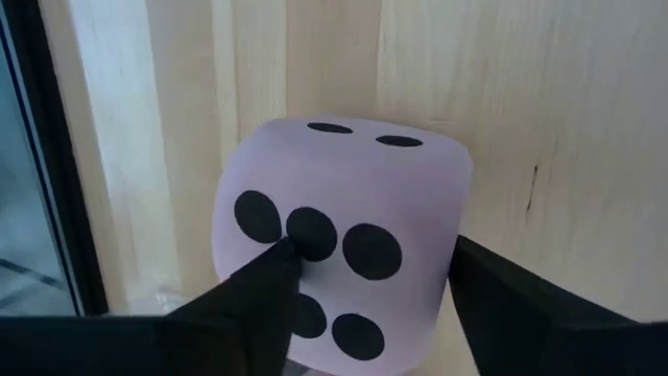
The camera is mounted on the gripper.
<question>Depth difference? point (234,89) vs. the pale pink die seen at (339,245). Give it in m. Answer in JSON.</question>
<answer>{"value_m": 0.029}</answer>
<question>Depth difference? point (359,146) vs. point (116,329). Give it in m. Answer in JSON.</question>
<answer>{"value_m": 0.053}</answer>
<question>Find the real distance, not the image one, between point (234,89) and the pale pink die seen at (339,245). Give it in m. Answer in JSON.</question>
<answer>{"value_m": 0.068}</answer>
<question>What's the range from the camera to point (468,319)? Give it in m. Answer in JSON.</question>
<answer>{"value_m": 0.089}</answer>
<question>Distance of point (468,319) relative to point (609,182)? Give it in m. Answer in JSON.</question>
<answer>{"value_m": 0.052}</answer>
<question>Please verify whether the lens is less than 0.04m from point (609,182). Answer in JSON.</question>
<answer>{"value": false}</answer>
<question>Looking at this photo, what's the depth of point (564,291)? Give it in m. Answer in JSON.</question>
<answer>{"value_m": 0.069}</answer>
